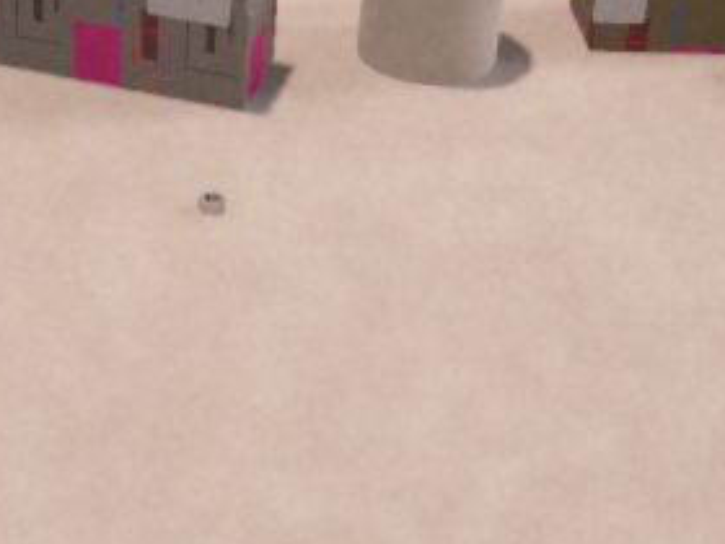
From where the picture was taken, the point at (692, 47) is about 1.104 m away.
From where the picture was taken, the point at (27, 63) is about 1.017 m away.
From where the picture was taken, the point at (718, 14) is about 1.092 m away.
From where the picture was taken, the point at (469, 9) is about 1.020 m away.
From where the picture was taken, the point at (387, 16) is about 1.029 m away.
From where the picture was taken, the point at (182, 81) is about 0.998 m away.
